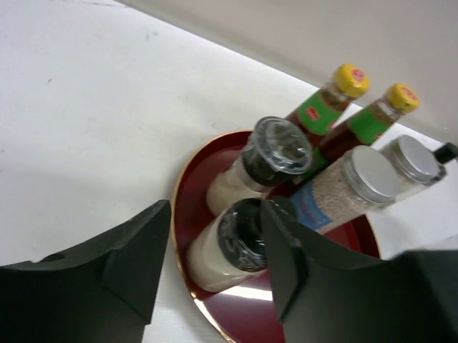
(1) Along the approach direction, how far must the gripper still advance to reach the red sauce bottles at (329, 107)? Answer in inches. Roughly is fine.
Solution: 5
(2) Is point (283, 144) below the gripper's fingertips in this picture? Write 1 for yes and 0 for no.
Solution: 0
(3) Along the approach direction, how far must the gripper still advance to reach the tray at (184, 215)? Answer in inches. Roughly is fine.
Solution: 3
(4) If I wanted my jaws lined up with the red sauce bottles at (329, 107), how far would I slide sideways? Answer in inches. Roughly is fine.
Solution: 4 right
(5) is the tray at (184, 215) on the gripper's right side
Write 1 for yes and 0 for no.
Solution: 0
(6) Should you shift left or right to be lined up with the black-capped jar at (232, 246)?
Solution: right
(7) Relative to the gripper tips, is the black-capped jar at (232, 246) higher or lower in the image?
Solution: lower
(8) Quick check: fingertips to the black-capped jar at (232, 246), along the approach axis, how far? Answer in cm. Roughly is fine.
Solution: 1
